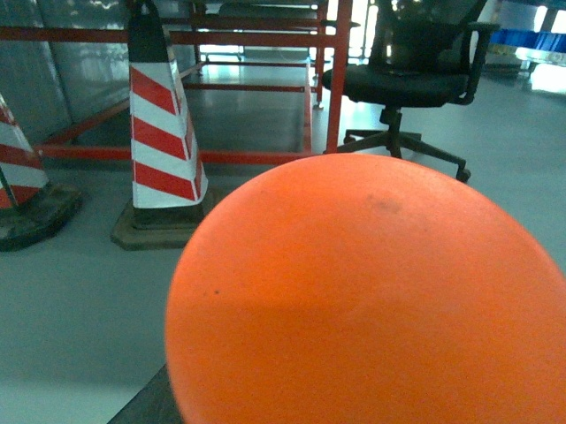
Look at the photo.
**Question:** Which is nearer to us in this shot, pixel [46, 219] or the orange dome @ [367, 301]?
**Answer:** the orange dome @ [367, 301]

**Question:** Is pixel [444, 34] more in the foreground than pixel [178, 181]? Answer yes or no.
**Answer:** no

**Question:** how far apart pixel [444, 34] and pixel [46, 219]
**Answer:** It's about 163.5 centimetres.

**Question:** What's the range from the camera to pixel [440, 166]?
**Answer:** 171.8 centimetres, roughly.

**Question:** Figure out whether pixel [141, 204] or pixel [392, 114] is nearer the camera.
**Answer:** Closer: pixel [141, 204]

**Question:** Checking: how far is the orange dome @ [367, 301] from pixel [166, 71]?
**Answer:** About 105.3 centimetres apart.

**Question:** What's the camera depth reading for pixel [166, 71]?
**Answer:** That's 96.9 centimetres.

